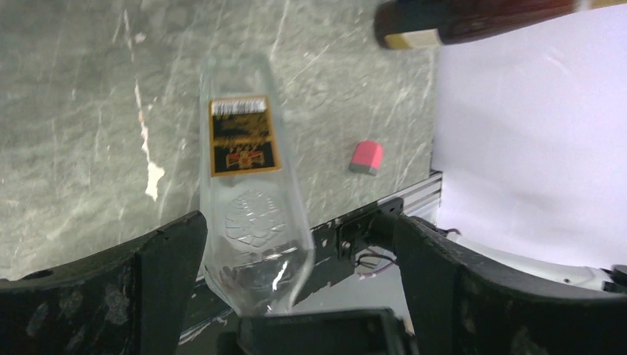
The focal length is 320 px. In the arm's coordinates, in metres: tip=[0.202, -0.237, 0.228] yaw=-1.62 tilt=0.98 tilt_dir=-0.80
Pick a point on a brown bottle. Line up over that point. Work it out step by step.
Brown bottle: at (416, 24)
Spot straight below the gripper: (139, 157)
Error right in the picture: about 0.353 m
Error up in the picture: about 0.163 m
Picture right, in the arm's axes = (cos(yaw), sin(yaw)) = (cos(-1.62), sin(-1.62)) = (-0.049, -0.999)
Picture up, in the arm's axes = (-sin(yaw), cos(yaw)) = (0.999, -0.049)
Move = error right * picture right + error up * picture up = 0.353 * (-0.049, -0.999) + 0.163 * (0.999, -0.049) = (0.146, -0.361) m
Goal = tip + move = (0.202, -0.237) + (0.146, -0.361) = (0.348, -0.598) m
Length of the move = sqrt(0.146^2 + (-0.361)^2) = 0.389 m
Lined up to begin with (within 0.02 m)? 0.389 >= 0.02, so no
